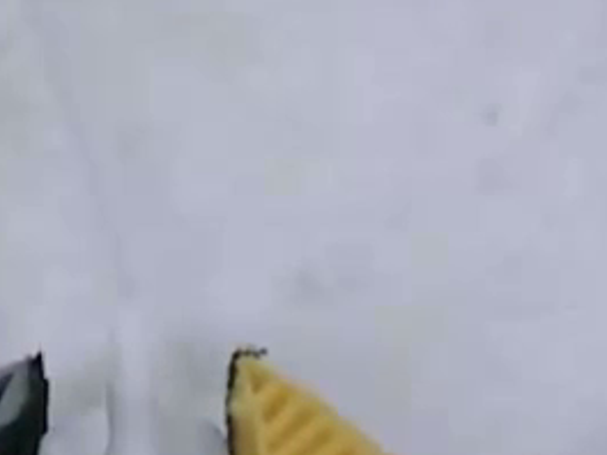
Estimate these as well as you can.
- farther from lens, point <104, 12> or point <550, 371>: Point <550, 371>.
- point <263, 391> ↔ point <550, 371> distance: 8cm.
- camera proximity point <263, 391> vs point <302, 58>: Point <263, 391>.
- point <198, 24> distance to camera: 16cm.
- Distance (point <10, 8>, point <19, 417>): 7cm.
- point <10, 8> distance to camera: 16cm.
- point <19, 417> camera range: 12cm.
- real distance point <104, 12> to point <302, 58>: 3cm.
